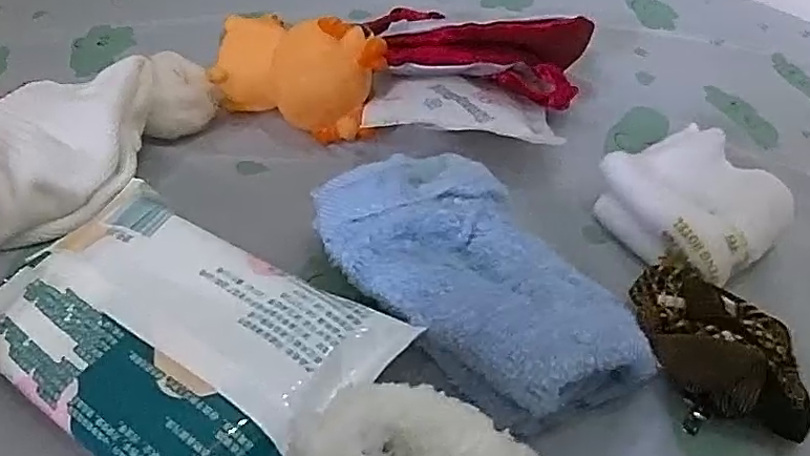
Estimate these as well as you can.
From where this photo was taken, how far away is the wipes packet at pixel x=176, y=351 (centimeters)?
Roughly 16.8 cm from the viewpoint.

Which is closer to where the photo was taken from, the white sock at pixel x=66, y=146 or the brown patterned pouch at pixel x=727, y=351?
Closer: the brown patterned pouch

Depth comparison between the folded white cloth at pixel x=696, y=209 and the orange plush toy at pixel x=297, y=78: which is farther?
It's the orange plush toy.

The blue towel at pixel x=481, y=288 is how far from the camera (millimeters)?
Estimated at 180 mm.

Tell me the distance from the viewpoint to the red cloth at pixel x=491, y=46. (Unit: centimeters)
27.4 cm from the camera.

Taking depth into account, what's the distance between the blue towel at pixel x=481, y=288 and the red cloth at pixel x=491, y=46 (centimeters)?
I'd say 15.2 cm.

